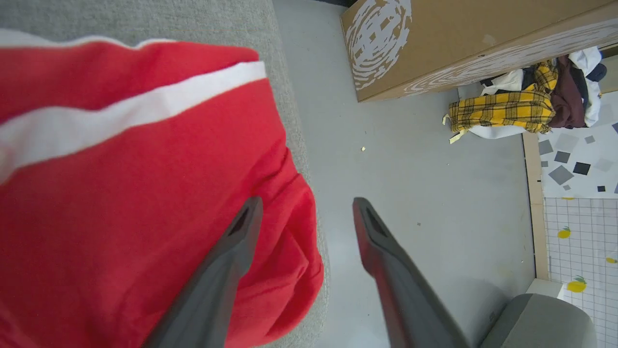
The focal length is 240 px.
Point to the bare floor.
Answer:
(410, 160)

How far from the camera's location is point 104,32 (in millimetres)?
113

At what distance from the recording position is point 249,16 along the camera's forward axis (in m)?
0.171

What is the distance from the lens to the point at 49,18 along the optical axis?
101 mm

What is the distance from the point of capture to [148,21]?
0.126m
